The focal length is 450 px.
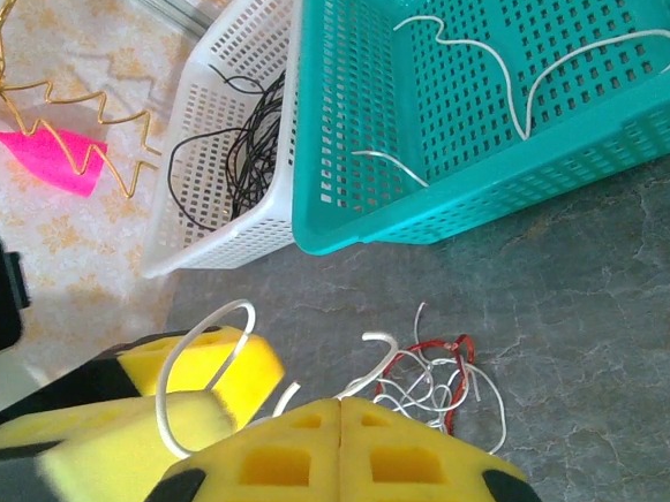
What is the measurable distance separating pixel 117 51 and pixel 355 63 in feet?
1.601

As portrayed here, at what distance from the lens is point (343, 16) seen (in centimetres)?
42.2

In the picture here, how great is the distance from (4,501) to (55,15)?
748 millimetres

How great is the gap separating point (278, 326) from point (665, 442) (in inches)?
13.16

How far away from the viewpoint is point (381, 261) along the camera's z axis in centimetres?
38.8

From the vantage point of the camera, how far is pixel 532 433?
25.8cm

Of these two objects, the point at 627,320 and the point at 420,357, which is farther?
the point at 420,357

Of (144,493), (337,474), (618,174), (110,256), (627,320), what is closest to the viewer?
(337,474)

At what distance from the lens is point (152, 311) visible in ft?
2.464

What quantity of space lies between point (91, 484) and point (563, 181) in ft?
0.864

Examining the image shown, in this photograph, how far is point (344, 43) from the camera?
1.336 ft

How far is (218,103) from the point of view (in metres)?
0.635

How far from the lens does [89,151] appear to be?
55.9 cm

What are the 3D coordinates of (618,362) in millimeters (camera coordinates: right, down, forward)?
(153, 60, 238)

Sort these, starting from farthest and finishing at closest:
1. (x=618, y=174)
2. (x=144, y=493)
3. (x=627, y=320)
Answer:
(x=618, y=174), (x=627, y=320), (x=144, y=493)

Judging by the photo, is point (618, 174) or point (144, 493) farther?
point (618, 174)

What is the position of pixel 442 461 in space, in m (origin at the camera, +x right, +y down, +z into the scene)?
(0.016, 0.031, 0.067)

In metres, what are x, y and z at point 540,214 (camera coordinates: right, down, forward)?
(0.136, -0.024, 0.295)

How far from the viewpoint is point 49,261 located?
65.3 centimetres

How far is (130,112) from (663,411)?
76.1 cm

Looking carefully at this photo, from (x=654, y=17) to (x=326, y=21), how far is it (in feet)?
0.830

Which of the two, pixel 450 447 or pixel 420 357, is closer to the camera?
pixel 450 447

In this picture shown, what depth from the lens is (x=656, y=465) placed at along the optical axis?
213 millimetres
